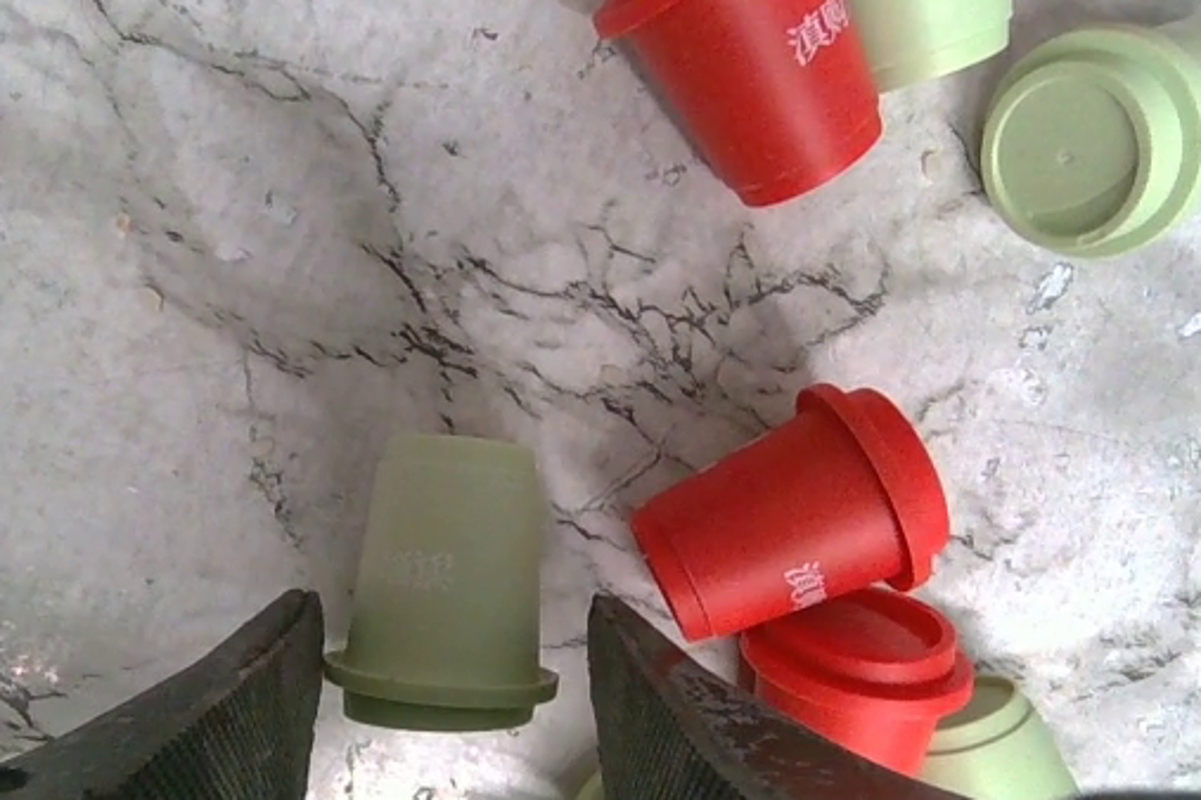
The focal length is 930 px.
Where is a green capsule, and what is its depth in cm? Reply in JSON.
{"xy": [446, 550], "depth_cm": 12.7}
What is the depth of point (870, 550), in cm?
14.0
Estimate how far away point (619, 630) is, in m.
0.12
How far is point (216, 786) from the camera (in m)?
0.09
